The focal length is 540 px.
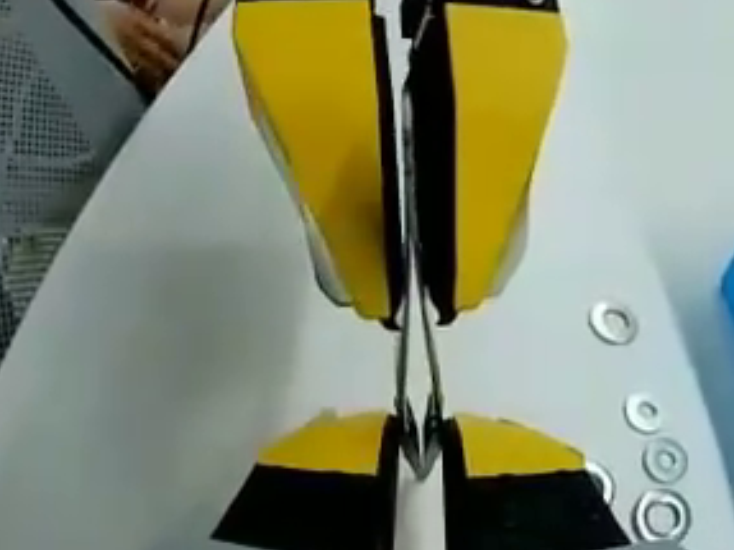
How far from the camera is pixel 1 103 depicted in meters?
0.198

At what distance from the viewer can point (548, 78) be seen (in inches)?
2.91

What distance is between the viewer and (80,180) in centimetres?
24.5

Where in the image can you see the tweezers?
[410,313]

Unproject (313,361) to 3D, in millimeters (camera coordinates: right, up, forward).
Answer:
(-18, -29, 175)

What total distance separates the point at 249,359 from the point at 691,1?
59.2cm

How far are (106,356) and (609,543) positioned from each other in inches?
6.34

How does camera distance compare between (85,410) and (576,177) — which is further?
(576,177)

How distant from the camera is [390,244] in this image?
74 mm

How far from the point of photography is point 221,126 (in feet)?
0.858

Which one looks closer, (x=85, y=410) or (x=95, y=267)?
(x=85, y=410)

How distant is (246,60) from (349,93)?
0.015 m

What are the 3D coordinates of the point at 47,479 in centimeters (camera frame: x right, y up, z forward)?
(-9.8, -6.7, 13.8)

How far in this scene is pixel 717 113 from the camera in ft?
0.954

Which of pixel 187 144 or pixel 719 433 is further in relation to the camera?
pixel 187 144

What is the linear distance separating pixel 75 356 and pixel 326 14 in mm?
153

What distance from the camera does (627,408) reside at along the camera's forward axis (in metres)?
0.161

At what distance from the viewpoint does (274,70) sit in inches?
2.78
